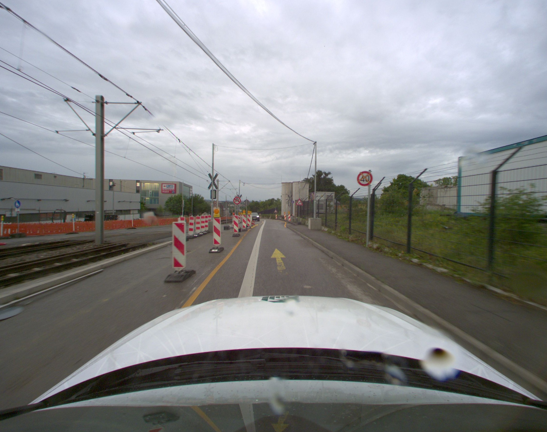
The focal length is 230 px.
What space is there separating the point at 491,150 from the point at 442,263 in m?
7.57

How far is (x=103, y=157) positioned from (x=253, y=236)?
29.5 feet

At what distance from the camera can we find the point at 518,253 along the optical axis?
4.95 meters

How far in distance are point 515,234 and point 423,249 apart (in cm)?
218

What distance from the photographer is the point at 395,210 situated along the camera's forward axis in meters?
15.0

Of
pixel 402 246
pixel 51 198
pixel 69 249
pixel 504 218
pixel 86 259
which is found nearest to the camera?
pixel 504 218

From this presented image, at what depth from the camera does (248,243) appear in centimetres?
1089

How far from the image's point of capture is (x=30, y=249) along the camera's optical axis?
9.56 m

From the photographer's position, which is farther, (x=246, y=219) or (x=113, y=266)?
(x=246, y=219)

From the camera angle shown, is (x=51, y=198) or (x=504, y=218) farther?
(x=51, y=198)

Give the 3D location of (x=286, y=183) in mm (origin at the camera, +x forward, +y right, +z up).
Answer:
(55562, 3226, 7844)

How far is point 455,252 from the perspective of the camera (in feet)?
18.8

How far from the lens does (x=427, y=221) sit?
10.6 meters

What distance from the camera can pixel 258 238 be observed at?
13.0 m

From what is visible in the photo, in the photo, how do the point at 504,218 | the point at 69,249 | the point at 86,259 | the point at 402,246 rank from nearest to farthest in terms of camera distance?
the point at 504,218
the point at 402,246
the point at 86,259
the point at 69,249

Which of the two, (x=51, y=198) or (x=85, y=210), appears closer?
(x=51, y=198)

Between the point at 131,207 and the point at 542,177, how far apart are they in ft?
235

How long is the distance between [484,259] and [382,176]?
172 inches

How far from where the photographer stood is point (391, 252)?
23.6 feet

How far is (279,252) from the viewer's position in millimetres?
8542

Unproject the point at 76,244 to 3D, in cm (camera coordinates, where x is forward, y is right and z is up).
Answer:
(1164, -984, -141)

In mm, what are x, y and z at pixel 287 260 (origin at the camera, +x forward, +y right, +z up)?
(7063, 449, -1345)

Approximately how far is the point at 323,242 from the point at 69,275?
28.1 feet
